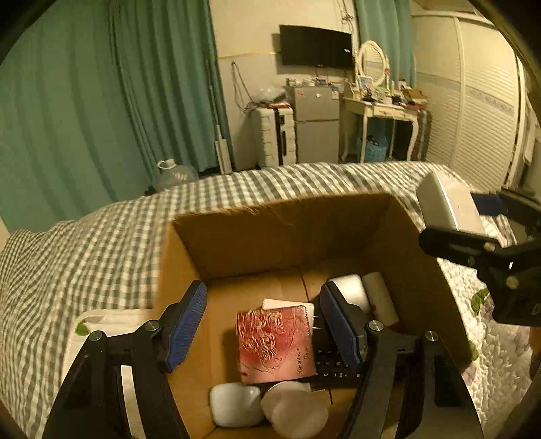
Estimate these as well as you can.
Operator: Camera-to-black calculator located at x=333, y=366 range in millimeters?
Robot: Approx. 159 mm.
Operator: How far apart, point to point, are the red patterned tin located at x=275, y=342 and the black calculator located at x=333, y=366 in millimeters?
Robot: Approx. 63 mm.
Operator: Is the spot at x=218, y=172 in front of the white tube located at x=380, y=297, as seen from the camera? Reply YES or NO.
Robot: NO.
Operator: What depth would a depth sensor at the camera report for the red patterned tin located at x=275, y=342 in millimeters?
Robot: Approx. 167 mm.
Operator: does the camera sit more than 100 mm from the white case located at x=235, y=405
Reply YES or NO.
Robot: YES.
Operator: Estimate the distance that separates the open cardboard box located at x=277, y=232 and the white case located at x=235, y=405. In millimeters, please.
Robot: Approx. 172 mm.
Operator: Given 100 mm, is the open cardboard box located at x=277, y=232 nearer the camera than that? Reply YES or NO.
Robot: NO.
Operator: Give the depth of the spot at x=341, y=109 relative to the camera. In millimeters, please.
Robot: Approx. 1671 mm.
